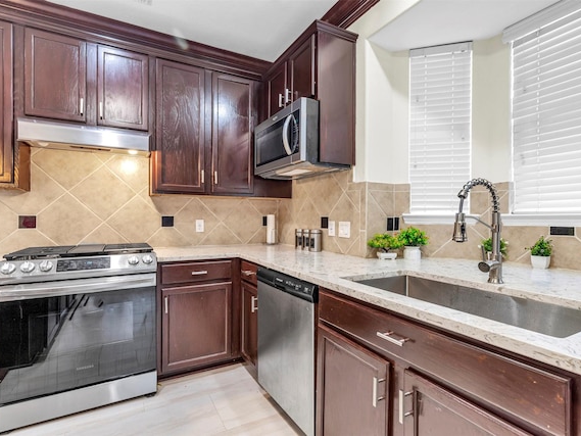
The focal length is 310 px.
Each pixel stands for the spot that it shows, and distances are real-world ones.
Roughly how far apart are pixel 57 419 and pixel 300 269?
1.71 meters

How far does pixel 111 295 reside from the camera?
1908 millimetres

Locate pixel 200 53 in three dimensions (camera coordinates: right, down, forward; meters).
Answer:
(-0.75, -1.36, 2.53)

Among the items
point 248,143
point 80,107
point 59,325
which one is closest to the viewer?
point 59,325

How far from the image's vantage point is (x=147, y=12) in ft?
6.96

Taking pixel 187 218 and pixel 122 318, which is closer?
pixel 122 318

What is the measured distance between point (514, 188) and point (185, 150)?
2284 millimetres

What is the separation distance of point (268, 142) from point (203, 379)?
1837 mm

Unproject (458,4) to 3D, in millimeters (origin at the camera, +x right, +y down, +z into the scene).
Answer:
(918, -1165, 1713)

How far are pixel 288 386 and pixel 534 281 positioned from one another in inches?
51.4

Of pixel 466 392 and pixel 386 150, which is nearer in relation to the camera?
pixel 466 392

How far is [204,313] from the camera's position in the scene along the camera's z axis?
2.26m

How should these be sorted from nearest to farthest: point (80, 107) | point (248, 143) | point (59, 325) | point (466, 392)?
point (466, 392), point (59, 325), point (80, 107), point (248, 143)

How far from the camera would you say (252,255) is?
7.24ft

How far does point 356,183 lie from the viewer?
7.06ft

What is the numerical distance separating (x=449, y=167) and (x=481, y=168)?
18 cm

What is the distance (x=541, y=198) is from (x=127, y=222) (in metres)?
2.86

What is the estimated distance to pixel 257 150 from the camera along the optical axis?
2.63 m

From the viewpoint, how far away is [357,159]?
2151 millimetres

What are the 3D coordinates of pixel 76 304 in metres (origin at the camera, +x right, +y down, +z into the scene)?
(-1.29, 0.52, 1.81)

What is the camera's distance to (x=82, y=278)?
1.82 m

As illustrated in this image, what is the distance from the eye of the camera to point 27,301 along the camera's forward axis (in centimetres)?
171

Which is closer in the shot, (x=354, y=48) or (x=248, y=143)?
(x=354, y=48)
